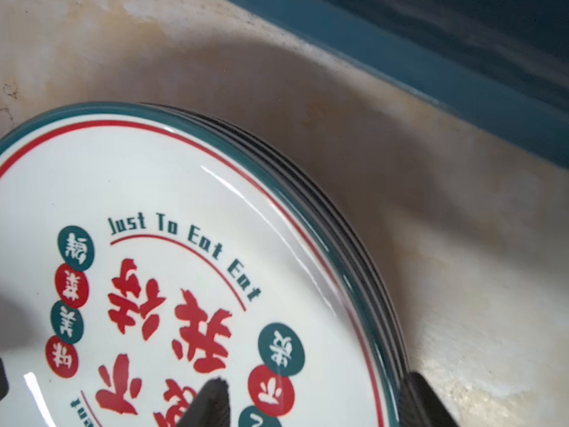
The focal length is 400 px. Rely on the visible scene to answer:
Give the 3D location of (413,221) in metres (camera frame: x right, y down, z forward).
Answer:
(0.048, 0.002, 0.144)

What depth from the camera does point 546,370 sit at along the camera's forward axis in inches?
5.36

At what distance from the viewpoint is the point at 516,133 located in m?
0.064

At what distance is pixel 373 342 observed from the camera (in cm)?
11.3

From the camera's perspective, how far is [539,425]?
0.141 metres

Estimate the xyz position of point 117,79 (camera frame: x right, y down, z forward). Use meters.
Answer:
(-0.075, -0.058, 0.181)

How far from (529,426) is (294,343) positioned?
0.089 metres

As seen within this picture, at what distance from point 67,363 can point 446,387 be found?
15.9cm

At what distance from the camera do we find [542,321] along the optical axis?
0.438 ft

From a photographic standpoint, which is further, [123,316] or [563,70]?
[123,316]

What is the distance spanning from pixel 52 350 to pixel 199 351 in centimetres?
7.6

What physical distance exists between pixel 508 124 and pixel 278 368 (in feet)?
0.362

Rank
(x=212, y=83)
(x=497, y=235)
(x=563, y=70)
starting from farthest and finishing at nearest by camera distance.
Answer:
(x=212, y=83) > (x=497, y=235) > (x=563, y=70)

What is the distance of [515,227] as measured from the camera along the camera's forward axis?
13.0 centimetres

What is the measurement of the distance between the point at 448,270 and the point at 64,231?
150 millimetres

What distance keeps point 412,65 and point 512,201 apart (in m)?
0.085

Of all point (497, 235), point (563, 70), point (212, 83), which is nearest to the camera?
point (563, 70)

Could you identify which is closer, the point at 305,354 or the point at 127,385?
the point at 305,354

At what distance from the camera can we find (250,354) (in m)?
0.149

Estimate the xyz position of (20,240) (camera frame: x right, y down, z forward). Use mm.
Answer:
(-108, 9, 174)

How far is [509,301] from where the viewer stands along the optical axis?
0.136 meters

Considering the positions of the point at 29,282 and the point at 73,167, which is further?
the point at 29,282

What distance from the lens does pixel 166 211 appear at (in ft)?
0.476
